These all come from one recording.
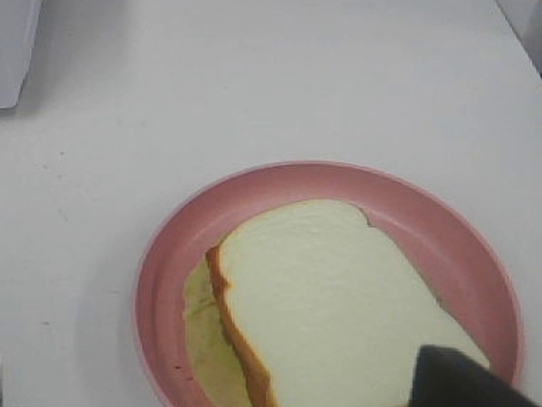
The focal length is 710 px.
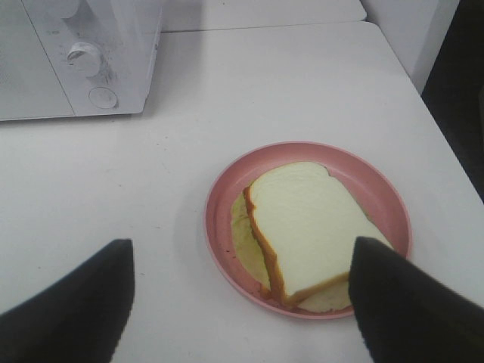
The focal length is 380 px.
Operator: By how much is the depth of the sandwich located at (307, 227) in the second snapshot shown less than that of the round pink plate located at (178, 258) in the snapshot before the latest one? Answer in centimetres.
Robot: 7.7 centimetres.
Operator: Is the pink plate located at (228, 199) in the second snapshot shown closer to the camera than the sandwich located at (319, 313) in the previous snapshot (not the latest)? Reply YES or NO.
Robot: NO.
